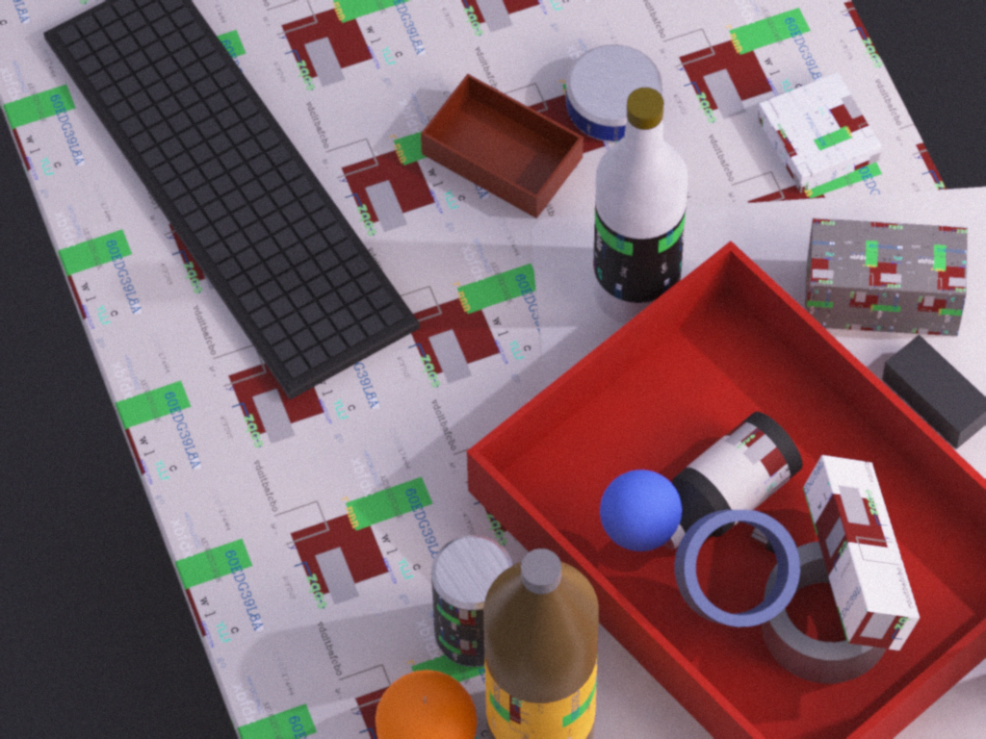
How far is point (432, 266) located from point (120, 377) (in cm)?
28.8

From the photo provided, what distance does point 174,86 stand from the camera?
3.395 m

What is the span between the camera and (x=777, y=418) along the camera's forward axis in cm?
324.9

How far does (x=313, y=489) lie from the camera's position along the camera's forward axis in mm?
3226

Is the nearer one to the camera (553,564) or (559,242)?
(553,564)

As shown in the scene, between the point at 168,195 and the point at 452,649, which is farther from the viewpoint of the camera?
the point at 168,195

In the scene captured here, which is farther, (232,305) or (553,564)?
(232,305)

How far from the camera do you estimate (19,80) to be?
3420mm

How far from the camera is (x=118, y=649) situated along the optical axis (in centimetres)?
409.8

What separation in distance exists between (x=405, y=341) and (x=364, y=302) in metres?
0.049

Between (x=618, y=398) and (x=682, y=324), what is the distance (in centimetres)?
8.9

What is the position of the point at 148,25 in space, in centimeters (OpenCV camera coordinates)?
(-30.9, -30.9, 342.9)

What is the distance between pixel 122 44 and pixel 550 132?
0.393 meters

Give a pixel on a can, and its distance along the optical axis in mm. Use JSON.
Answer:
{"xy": [607, 89], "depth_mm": 3369}

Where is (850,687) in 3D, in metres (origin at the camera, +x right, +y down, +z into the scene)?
(0.293, 0.261, 3.132)

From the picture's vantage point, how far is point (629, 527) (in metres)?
3.098

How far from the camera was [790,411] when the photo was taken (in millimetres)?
3252

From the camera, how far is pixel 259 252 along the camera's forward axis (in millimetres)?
3315
